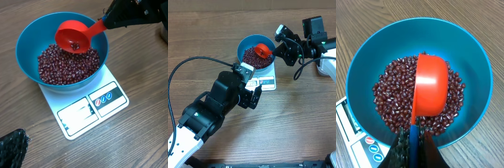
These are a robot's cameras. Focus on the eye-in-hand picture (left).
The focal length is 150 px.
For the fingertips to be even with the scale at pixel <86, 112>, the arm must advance 7 inches.
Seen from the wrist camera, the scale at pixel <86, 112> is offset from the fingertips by 1 inch to the left.
